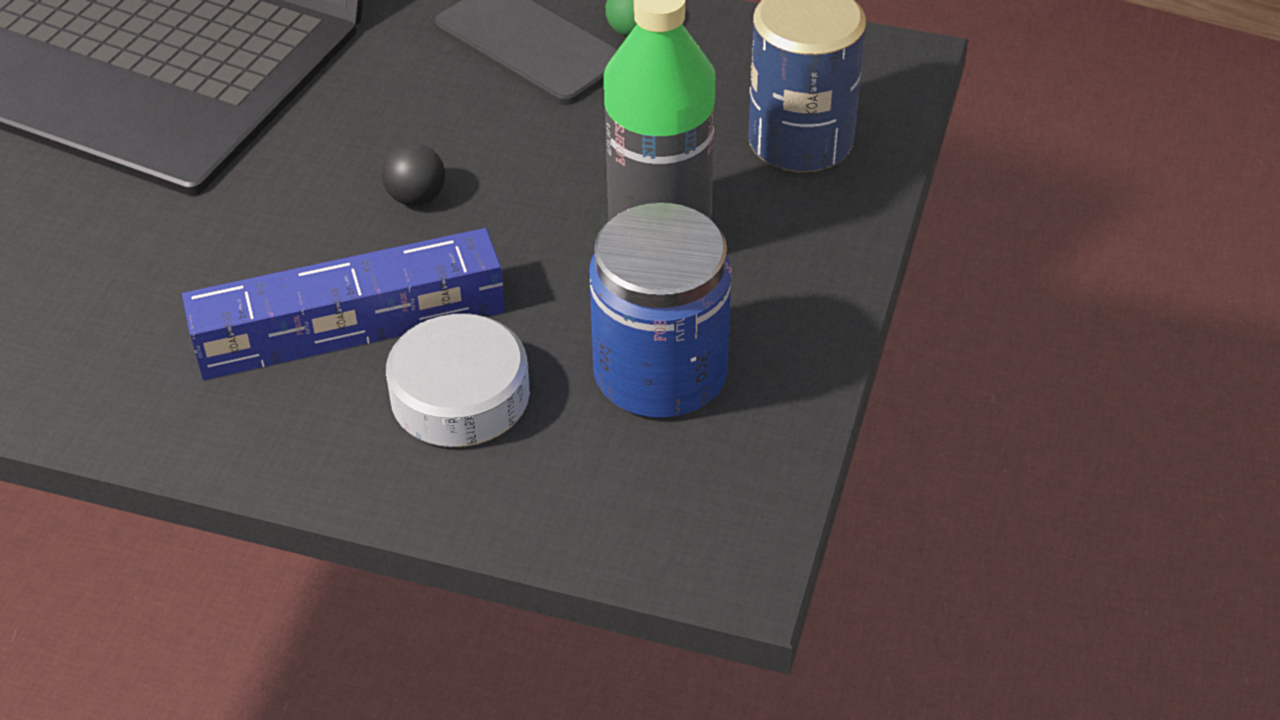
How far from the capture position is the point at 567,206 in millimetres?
1243

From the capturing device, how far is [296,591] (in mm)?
2184

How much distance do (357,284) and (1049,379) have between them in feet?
4.800

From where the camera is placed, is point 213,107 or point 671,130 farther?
point 213,107

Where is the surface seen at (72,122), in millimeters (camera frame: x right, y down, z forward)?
(-402, -168, 1290)

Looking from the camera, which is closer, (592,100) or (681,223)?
(681,223)

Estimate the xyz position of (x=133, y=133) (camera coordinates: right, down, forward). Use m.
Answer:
(-0.356, -0.159, 1.281)

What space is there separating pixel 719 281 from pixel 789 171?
23.6 cm

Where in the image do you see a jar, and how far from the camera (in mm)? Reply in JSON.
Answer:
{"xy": [660, 309], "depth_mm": 1043}

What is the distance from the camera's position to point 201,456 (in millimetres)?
1095

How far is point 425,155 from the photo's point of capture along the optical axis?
1219 millimetres

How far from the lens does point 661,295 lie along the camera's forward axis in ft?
3.389

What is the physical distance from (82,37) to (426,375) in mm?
465

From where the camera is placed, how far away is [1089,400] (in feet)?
7.810

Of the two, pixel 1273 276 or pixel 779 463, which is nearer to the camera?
pixel 779 463

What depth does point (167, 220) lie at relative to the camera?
1237mm

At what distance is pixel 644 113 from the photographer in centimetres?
110.6

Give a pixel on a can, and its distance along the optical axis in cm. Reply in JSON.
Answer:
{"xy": [805, 82], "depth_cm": 120.2}

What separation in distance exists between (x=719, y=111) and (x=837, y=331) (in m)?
0.230
